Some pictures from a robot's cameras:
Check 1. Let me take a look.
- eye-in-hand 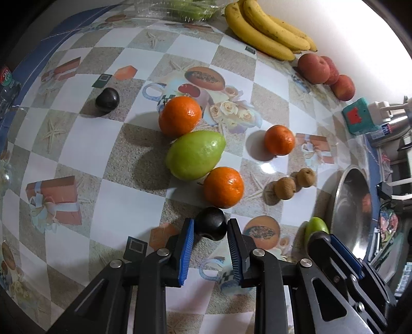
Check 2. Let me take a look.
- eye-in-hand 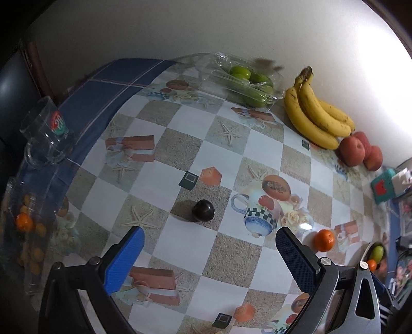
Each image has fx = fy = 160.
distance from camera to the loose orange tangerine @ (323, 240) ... 0.178m
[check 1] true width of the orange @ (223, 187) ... 0.035m
